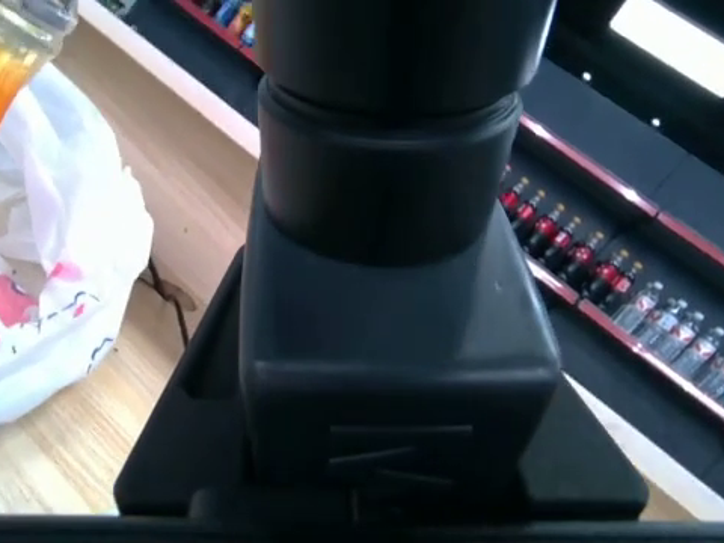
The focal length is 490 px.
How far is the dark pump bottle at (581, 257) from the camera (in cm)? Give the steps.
Physical size: about 21.1 cm
Edges: (567, 282), (597, 231)
Size in the image = sqrt((597 - 567)^2 + (282 - 231)^2) = 59 px
Depth = focal length * physical size / size in the image = 490 * 21.1 / 59 = 175.2 cm
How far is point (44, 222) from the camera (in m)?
0.316
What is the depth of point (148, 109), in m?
0.515
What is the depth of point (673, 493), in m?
0.297
